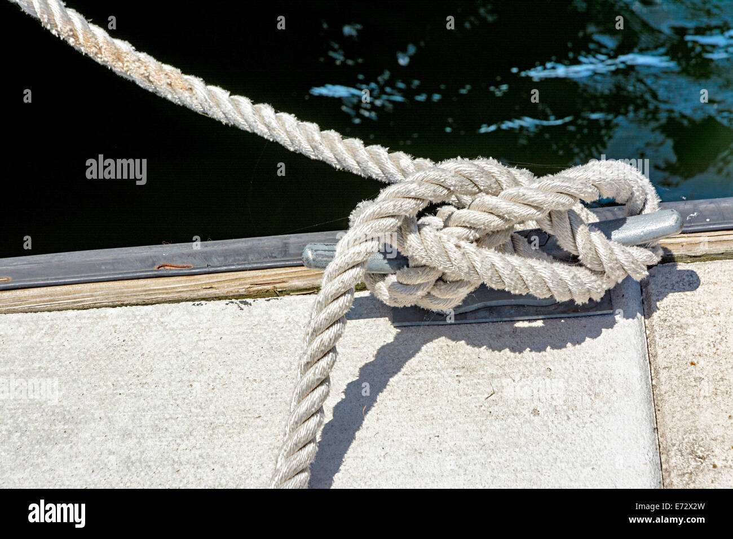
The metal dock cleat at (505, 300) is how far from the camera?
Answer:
51.3 cm
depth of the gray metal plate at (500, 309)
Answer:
51.7 cm
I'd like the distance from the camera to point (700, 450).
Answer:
46.6 cm
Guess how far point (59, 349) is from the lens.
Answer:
55.3 cm
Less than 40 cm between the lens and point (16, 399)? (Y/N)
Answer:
N
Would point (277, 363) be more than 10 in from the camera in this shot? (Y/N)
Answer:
Y
